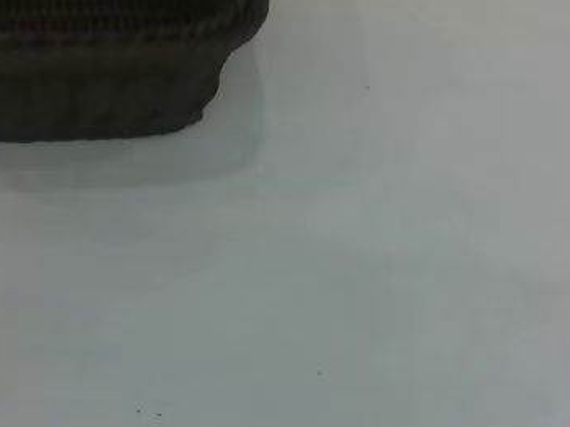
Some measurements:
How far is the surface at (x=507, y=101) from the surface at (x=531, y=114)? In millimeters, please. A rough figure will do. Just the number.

15

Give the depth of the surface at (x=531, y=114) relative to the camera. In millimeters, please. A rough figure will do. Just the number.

577

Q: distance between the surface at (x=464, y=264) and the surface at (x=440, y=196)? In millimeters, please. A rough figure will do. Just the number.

44

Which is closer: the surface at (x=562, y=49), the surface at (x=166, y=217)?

surface at (x=166, y=217)

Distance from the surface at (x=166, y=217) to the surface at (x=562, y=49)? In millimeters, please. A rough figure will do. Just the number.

263

